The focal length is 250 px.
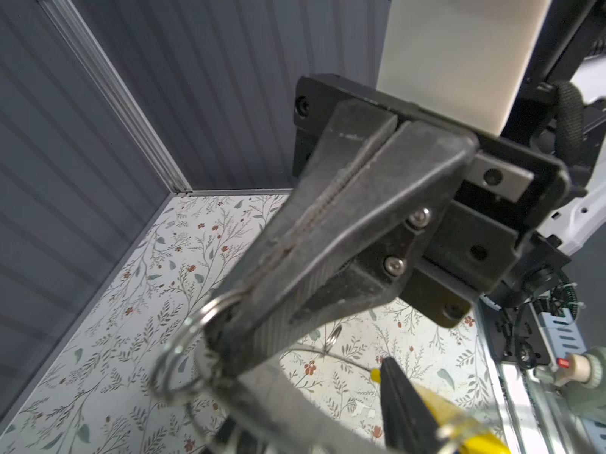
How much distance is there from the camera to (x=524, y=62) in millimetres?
74

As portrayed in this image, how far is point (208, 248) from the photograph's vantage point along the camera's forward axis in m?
0.590

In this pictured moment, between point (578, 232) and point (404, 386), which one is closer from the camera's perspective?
point (404, 386)

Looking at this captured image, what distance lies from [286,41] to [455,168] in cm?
52.0

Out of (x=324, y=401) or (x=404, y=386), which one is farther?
(x=324, y=401)

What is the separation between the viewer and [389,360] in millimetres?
88

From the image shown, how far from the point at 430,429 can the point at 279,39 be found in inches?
22.21

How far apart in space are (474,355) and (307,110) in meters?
0.403

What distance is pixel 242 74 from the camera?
54.0 cm

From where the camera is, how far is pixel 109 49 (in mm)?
568

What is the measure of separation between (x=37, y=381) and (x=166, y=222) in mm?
341

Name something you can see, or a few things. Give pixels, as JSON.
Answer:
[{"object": "small ring", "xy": [199, 316]}]

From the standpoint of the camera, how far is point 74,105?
1.828ft

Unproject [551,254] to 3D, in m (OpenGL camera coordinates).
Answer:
(0.273, -0.028, -0.254)

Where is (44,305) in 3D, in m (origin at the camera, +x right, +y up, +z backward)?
(-0.470, -0.134, -0.515)

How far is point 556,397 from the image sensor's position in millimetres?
291

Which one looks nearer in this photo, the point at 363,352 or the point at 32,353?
the point at 363,352

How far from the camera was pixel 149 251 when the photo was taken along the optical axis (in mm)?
623
